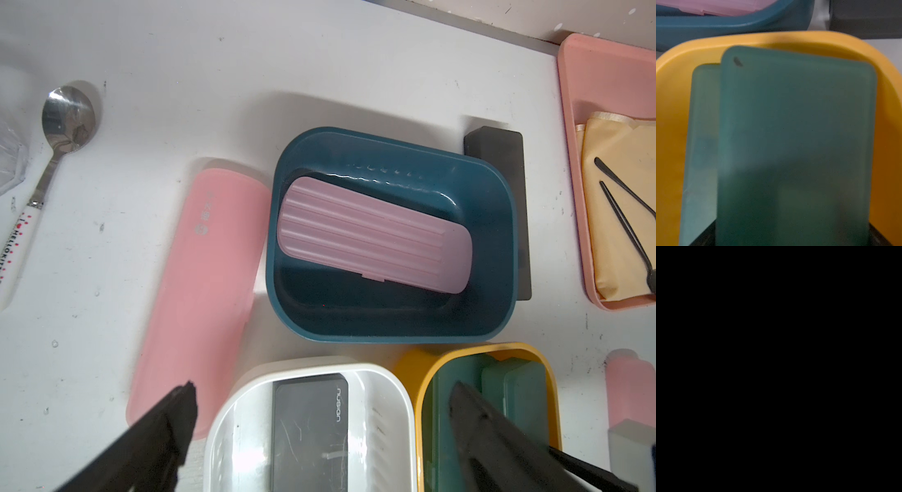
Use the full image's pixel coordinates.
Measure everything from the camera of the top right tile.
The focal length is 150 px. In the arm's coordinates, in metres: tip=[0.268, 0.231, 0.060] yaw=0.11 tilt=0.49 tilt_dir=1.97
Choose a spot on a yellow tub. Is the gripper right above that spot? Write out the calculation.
Yellow tub: pixel (659, 142)
Going straight down, the gripper lands at: (798, 194)
Error right in the picture ≈ -0.088 m
Error up in the picture ≈ 0.046 m
Picture right, in the arm's axes = (cos(yaw), sin(yaw)) = (cos(0.11), sin(0.11)) = (0.994, 0.110)
Picture up, in the arm's axes = (-sin(yaw), cos(yaw)) = (-0.110, 0.994)
Move = error right × picture right + error up × picture up = -0.088 × (0.994, 0.110) + 0.046 × (-0.110, 0.994) = (-0.093, 0.036) m
Target = tip + move = (0.268, 0.231) + (-0.093, 0.036) = (0.175, 0.267) m
Distance to move = √((-0.093)² + 0.036²) = 0.100 m
Lined up (within 0.02 m)? 0.100 ≥ 0.02, so no
